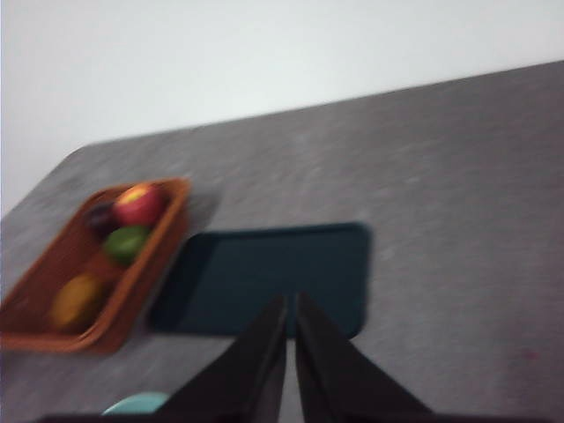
Estimate the camera's range to the surface at (418, 137).

Approx. 610 millimeters.

Is the surface at (487, 196) farther from the camera than the surface at (367, 367), or is it the other way around?

The surface at (487, 196).

which is deeper the surface at (509, 313) or the surface at (274, 217)

The surface at (274, 217).

